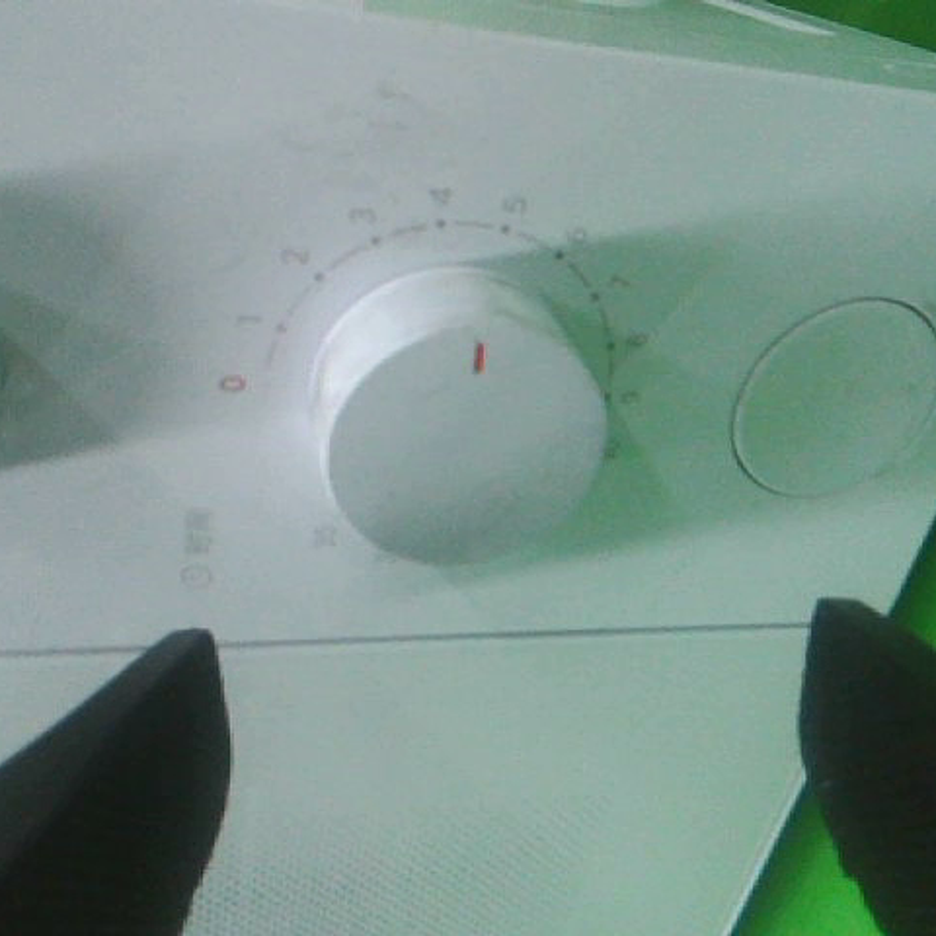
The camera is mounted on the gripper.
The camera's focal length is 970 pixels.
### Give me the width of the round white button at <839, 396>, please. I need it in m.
0.034 m

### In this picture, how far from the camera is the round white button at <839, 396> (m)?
0.149 m

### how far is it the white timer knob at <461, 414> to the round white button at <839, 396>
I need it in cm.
6.4 cm

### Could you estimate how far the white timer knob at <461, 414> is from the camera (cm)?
11.9 cm

